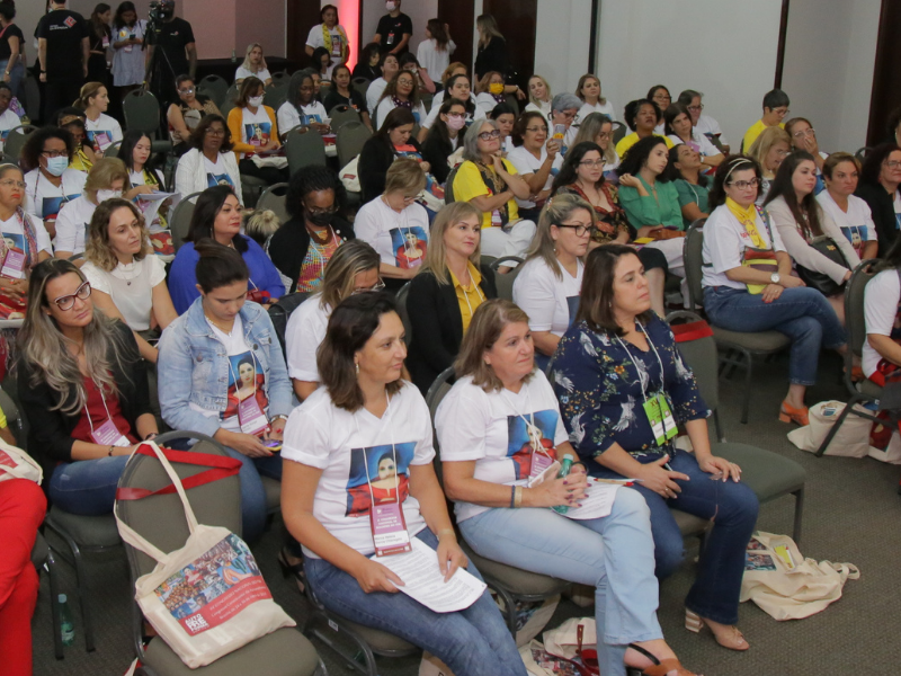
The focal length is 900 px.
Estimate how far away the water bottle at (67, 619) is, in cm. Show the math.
Opposite edges: (63, 593), (68, 646)
True size ≈ 16.5 cm
Apparent size = √((68 - 63)² + (646 - 593)²) = 53 px
Depth = focal length × true size / apparent size = 900 × 16.5 / 53 = 280.2 cm
